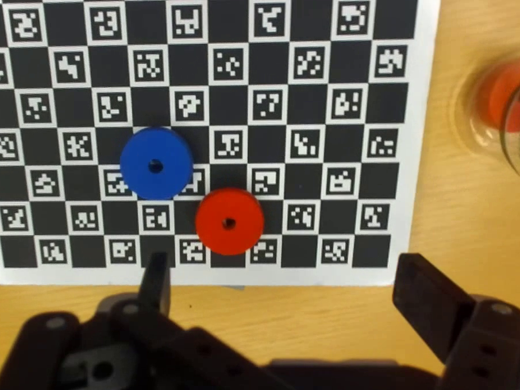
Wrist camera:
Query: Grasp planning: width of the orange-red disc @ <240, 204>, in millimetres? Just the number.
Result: 36
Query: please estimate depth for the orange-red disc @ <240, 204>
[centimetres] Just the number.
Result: 22.0
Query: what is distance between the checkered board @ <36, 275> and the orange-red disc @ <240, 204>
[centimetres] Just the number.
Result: 12.7
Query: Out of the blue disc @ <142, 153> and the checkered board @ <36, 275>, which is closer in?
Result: blue disc
